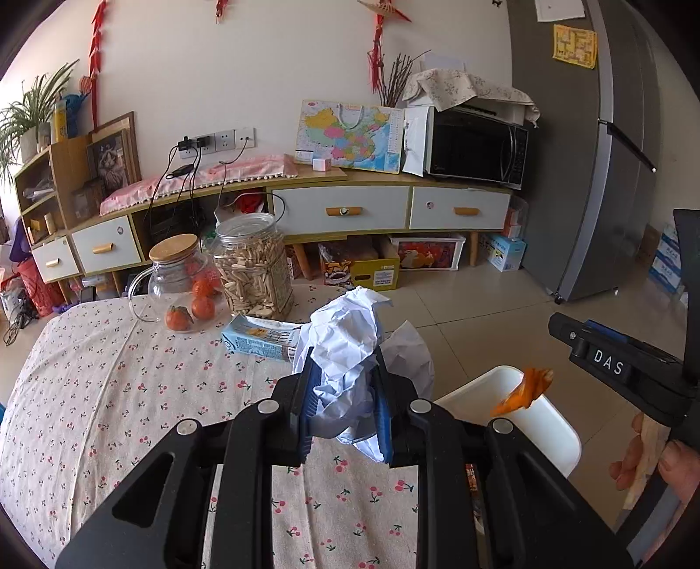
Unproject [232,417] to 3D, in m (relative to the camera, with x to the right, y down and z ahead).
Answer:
(-0.128, 0.146, 0.265)

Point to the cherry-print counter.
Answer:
(110, 385)

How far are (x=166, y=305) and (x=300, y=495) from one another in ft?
1.07

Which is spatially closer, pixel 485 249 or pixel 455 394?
pixel 455 394

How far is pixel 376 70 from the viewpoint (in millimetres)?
802

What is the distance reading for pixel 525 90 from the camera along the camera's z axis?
0.81 m

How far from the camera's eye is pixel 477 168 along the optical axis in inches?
33.02

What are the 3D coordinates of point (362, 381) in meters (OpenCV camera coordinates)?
(0.007, 0.033, 0.093)

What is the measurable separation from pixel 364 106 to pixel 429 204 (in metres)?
0.48

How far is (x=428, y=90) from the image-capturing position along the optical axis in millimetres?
643

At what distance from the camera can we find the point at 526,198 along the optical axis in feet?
3.36

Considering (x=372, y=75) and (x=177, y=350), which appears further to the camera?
(x=372, y=75)

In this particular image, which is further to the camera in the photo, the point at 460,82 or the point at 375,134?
the point at 375,134

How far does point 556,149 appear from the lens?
2.493 feet

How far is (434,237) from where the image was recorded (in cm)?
106.6

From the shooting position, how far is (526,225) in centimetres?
107.0

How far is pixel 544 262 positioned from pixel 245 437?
1341 mm

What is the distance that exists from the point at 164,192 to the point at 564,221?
5.173 ft
